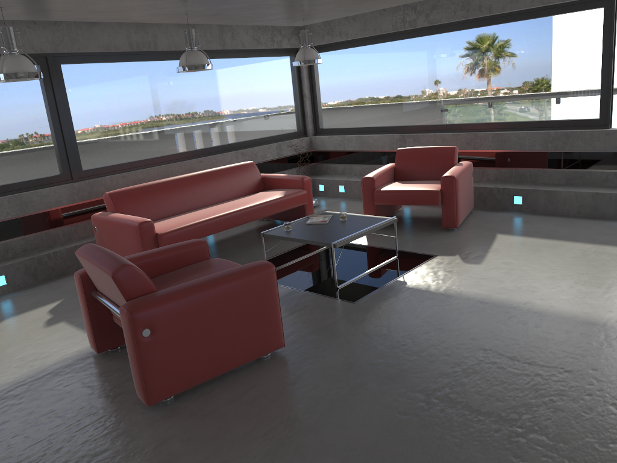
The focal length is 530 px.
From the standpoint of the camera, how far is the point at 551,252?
5244mm

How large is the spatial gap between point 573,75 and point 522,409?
5.10m

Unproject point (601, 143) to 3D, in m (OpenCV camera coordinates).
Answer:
(3.48, -1.04, 6.36)

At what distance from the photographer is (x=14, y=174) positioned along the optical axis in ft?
19.9

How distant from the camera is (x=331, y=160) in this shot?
9.23 meters

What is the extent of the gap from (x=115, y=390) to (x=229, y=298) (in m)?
0.98

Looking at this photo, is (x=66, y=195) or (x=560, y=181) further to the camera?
(x=560, y=181)

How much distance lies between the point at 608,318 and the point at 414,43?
17.4 feet

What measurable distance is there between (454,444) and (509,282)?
228 centimetres

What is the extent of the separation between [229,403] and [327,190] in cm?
603

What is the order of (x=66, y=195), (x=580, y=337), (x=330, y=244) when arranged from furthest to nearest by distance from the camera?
(x=66, y=195), (x=330, y=244), (x=580, y=337)

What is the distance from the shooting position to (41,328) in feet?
15.2

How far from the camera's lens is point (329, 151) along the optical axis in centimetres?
920

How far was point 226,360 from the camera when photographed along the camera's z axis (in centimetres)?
347

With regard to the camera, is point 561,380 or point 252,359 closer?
point 561,380

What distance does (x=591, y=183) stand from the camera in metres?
6.54

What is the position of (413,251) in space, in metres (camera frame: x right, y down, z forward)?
(1.12, 0.21, 5.71)

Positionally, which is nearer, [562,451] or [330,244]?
[562,451]

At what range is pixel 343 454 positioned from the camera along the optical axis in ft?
8.77

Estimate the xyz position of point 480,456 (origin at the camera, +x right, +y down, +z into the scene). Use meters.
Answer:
(0.82, 1.08, 2.56)

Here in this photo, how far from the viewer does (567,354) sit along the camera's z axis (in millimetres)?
3373

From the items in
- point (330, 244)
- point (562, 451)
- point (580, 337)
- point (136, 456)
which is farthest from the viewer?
point (330, 244)

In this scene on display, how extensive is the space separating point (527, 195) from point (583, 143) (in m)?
0.88
